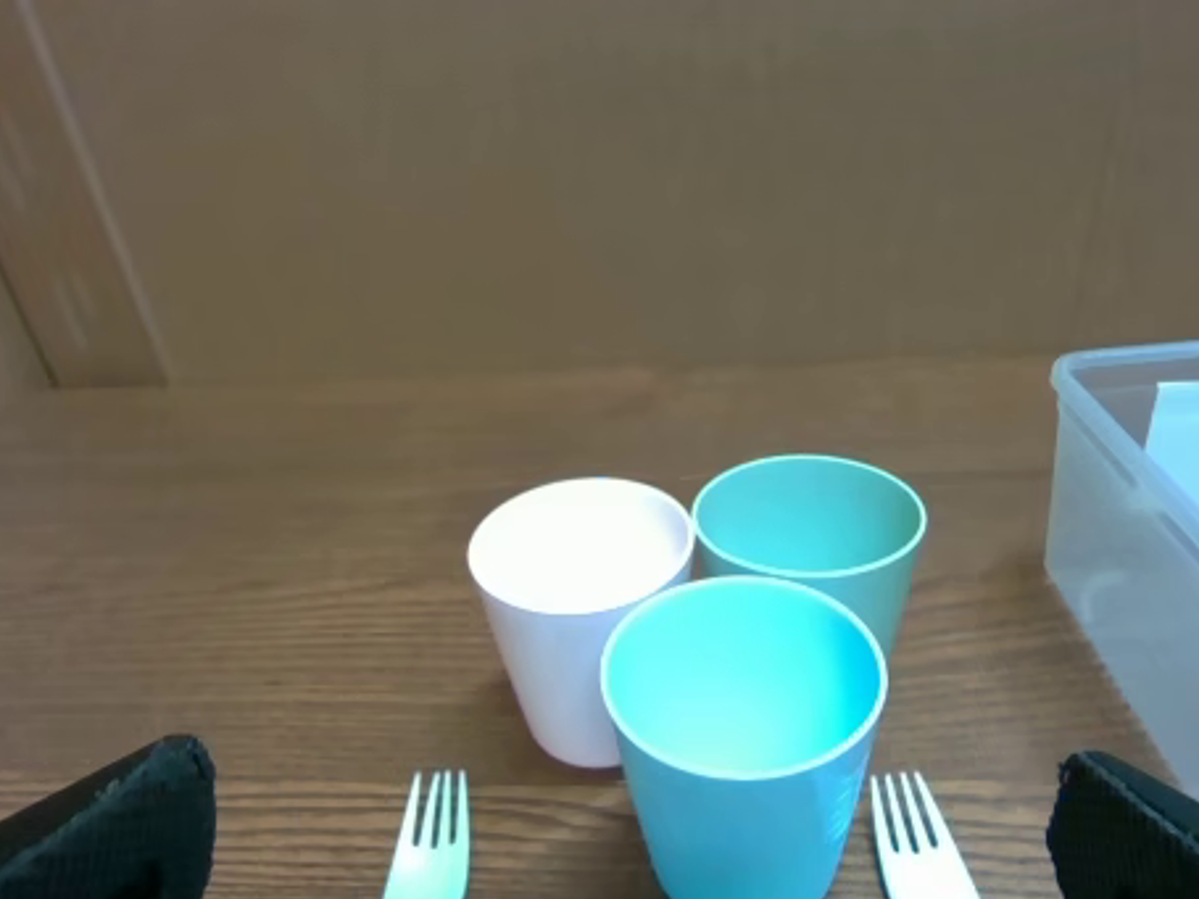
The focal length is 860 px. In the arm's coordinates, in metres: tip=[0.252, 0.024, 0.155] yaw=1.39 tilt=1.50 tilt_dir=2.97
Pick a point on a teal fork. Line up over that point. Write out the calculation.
Teal fork: at (430, 860)
Going straight down, the gripper lands: below the image
Gap right in the image: about -0.077 m
Gap up in the image: about 0.109 m
Image right, in the arm's axes = (cos(yaw), sin(yaw)) = (cos(1.39), sin(1.39)) = (0.180, 0.984)
Image up, in the arm's axes = (-sin(yaw), cos(yaw)) = (-0.984, 0.180)
Move = gap right * image right + gap up * image up = -0.077 * (0.180, 0.984) + 0.109 * (-0.984, 0.180) = (-0.121, -0.056) m
Goal = tip + move = (0.252, 0.024) + (-0.121, -0.056) = (0.131, -0.032) m
Distance to move = sqrt((-0.121)^2 + (-0.056)^2) = 0.133 m
Already lined up (within 0.02 m)? 0.133 >= 0.02, so no
